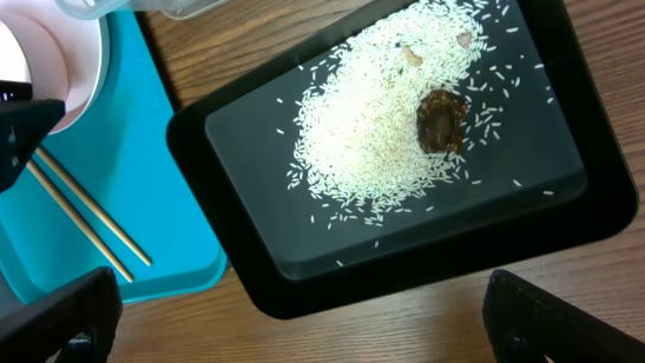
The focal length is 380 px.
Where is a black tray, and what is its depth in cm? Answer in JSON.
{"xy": [495, 223], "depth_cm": 27.6}
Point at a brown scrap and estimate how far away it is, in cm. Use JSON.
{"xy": [442, 107], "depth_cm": 26.2}
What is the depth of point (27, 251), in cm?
43.6
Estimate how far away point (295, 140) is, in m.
0.30
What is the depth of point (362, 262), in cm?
31.6
